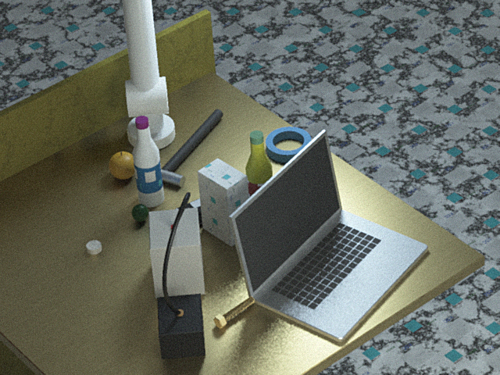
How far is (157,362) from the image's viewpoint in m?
3.456

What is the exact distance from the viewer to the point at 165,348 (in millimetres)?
3439

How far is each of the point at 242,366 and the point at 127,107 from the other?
2.619 ft

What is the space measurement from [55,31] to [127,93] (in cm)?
191.6

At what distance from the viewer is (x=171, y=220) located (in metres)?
3.580

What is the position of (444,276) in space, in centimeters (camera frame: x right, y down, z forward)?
(42.2, 19.2, 360.8)

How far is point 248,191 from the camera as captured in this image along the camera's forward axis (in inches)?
144.69

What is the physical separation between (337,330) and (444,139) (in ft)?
5.962

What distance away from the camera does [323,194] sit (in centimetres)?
370.9

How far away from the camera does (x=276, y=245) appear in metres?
3.606

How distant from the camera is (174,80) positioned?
13.683 ft

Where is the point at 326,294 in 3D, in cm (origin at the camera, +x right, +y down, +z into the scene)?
(16.5, 23.0, 356.4)

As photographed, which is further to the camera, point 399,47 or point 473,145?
point 399,47

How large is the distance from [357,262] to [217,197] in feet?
1.108

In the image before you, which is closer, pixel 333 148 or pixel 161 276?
pixel 161 276

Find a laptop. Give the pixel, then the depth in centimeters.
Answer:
[316, 248], 368.2 centimeters

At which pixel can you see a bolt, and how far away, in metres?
(232, 312), 3.531 metres

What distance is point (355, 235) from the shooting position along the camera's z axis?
370.8 centimetres

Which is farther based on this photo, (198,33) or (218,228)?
(198,33)
